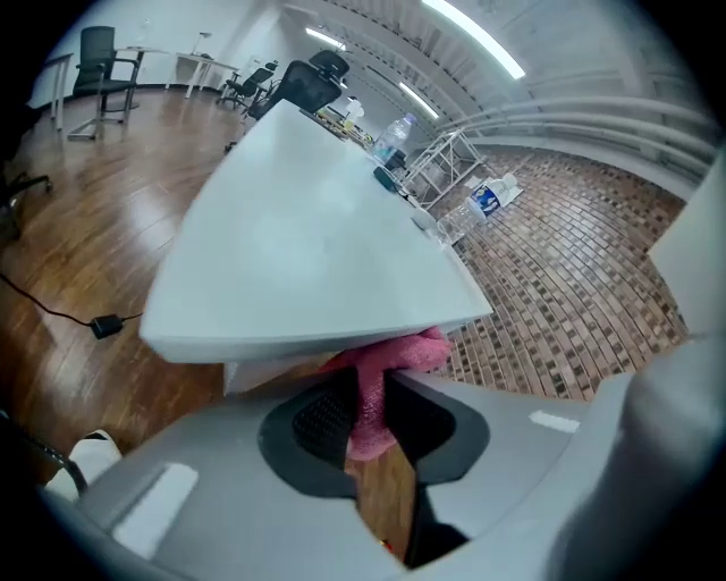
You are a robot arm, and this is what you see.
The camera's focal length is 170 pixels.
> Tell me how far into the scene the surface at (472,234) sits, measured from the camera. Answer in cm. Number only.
160.3
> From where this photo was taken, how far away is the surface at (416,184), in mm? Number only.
3094
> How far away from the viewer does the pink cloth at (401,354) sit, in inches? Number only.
4.0
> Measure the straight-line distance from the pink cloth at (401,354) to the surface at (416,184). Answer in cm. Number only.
379.5
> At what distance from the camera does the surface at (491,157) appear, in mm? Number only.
1920
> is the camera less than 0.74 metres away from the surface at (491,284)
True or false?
False.
